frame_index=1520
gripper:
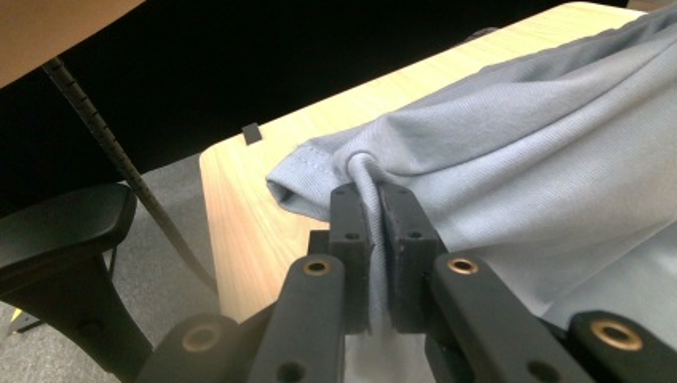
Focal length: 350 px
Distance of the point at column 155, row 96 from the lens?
Approximately 1.26 m

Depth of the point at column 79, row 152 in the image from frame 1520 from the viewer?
Approximately 1.33 m

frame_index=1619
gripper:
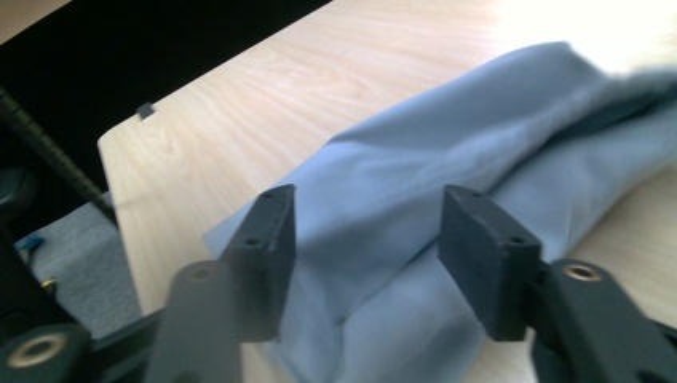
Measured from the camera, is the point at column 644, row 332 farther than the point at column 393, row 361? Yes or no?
No

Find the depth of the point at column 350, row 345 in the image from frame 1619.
Approximately 0.17 m

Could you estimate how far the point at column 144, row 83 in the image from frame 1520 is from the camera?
Approximately 1.23 m

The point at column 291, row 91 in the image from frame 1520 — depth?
Approximately 1.39 m

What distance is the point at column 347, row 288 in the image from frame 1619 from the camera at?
Approximately 0.19 m

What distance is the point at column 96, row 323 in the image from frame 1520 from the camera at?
Approximately 0.39 m

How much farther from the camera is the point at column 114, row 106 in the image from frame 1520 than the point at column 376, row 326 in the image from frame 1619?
1.08 m

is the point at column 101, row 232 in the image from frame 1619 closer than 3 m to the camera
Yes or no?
Yes

